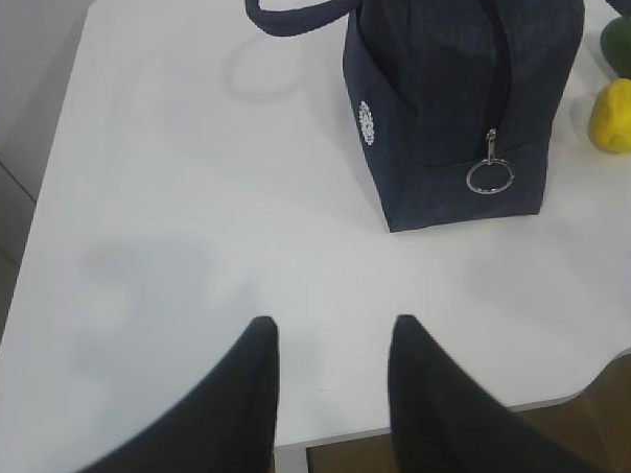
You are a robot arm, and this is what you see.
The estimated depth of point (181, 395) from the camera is 0.37 meters.
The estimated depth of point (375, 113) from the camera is 0.39 meters.
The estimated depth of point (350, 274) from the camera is 0.41 meters.
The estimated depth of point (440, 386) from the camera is 0.09 meters.
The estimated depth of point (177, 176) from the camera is 0.50 meters.
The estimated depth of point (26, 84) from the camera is 0.77 meters.
